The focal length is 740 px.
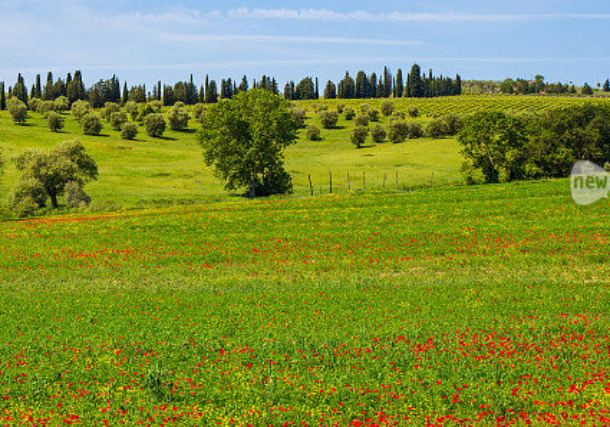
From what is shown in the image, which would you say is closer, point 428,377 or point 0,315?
point 428,377

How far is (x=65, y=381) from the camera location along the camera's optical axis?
15.9m

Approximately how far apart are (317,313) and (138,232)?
3161 centimetres

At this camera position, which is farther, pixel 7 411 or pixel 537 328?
pixel 537 328

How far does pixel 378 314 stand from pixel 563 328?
5203 mm

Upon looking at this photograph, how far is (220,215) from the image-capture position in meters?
59.4

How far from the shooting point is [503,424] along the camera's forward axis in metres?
13.2

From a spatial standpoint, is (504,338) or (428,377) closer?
(428,377)

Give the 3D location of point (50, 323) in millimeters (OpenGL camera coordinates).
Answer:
(-7415, -3199, -21787)

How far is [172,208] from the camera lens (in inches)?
2767

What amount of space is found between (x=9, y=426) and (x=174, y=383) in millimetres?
3230

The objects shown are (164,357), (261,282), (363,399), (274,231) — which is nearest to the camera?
(363,399)

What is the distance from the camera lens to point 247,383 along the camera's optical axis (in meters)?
15.3

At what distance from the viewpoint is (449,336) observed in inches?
731

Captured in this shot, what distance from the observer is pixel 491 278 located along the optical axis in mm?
30343

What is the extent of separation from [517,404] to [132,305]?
47.7ft

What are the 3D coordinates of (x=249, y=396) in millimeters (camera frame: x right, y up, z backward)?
(-1091, -3577, -14612)

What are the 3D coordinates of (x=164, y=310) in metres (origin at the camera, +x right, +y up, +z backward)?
(-4.47, -3.08, -23.67)

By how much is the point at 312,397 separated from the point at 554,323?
8.48m

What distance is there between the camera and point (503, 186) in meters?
66.5

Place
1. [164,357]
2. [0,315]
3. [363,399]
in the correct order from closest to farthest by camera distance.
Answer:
[363,399] < [164,357] < [0,315]

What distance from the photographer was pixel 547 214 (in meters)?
48.4

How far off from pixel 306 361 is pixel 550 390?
525 cm
